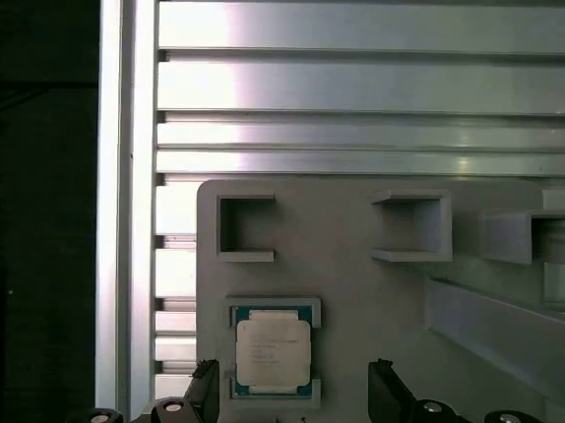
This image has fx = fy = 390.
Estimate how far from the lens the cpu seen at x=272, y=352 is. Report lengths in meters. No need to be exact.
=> 0.22
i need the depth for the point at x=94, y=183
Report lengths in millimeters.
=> 1067
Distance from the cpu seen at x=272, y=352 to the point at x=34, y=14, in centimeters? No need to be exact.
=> 128
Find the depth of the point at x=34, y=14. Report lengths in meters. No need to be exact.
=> 1.08
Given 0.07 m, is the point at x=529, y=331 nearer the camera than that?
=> nope
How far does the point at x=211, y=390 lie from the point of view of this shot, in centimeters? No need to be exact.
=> 13
